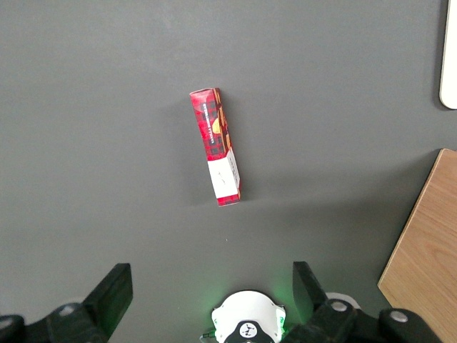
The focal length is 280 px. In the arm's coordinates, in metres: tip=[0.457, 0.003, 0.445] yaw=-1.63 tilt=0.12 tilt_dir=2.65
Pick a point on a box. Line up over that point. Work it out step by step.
Box: at (216, 146)
Going straight down, the gripper lands at: (233, 144)
Error right in the picture ≈ -0.027 m
Error up in the picture ≈ 0.011 m
Picture right, in the arm's axes = (cos(yaw), sin(yaw)) = (cos(-1.63), sin(-1.63)) = (-0.059, -0.998)
Picture up, in the arm's axes = (-sin(yaw), cos(yaw)) = (0.998, -0.059)
Move = error right × picture right + error up × picture up = -0.027 × (-0.059, -0.998) + 0.011 × (0.998, -0.059) = (0.013, 0.026) m
Target = tip + move = (0.457, 0.003) + (0.013, 0.026) = (0.470, 0.029) m
Length of the move = √(0.013² + 0.026²) = 0.029 m
Lined up already (within 0.02 m)? 0.029 ≥ 0.02, so no
